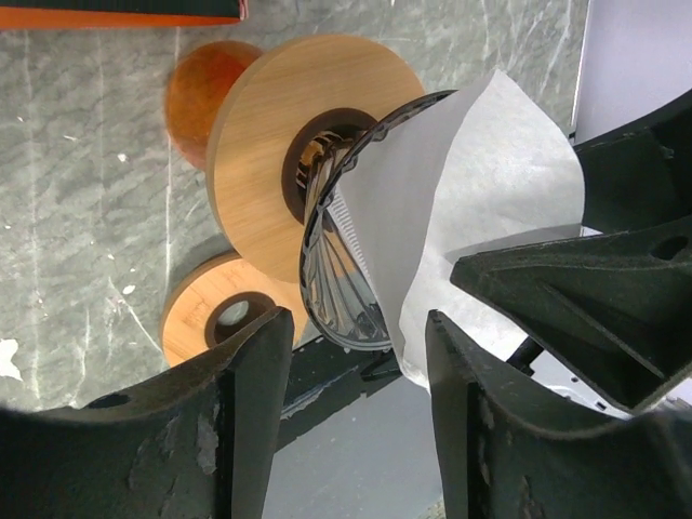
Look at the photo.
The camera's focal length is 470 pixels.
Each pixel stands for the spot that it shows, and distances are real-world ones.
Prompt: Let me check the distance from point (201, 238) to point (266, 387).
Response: 261 millimetres.

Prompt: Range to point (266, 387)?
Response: 114 millimetres.

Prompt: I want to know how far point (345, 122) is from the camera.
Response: 213 millimetres.

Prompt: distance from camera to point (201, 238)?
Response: 356 millimetres.

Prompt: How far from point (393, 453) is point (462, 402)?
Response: 618 millimetres.

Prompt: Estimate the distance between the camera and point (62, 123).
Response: 278 millimetres.

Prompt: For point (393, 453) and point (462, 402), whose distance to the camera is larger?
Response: Point (393, 453).

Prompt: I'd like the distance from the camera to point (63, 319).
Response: 326 millimetres.

